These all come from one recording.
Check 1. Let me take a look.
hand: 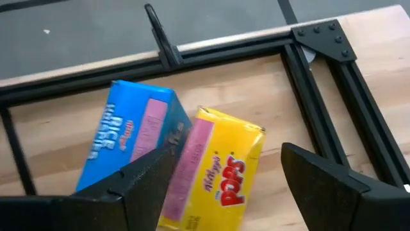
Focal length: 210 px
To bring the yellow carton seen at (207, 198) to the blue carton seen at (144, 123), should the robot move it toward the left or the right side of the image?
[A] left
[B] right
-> A
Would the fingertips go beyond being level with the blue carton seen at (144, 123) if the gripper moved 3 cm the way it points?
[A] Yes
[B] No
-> A
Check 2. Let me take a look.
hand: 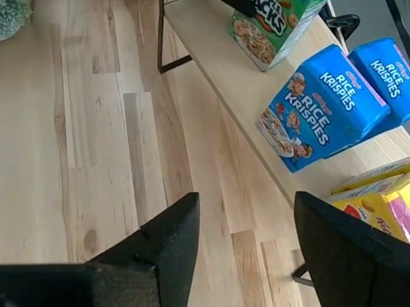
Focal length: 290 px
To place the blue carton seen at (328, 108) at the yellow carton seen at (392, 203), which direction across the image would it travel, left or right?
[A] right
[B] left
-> A
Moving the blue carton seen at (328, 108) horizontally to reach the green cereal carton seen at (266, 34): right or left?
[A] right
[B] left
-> B
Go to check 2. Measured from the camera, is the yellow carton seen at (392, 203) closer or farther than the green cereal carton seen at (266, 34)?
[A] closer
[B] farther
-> A
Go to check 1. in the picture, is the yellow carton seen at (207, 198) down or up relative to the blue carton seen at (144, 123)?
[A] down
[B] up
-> A
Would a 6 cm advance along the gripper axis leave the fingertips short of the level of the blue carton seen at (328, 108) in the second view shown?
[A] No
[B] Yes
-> B
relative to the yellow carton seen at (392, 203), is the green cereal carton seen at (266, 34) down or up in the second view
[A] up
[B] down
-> A
